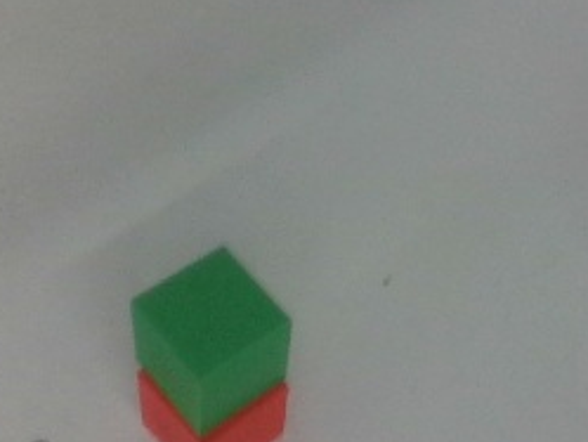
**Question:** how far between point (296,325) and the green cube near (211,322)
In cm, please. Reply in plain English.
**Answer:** About 14.5 centimetres.

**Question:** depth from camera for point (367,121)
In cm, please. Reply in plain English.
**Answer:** Looks like 66.9 centimetres.

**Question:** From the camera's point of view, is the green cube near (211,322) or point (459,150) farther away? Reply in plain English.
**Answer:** Point (459,150) is deeper.

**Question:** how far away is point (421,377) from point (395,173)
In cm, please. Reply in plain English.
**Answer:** Approximately 13.9 centimetres.

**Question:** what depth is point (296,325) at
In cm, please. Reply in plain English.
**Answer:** Roughly 57.7 centimetres from the viewpoint.

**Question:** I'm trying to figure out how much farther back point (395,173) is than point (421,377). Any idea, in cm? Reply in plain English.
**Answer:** Close to 8.5 centimetres.

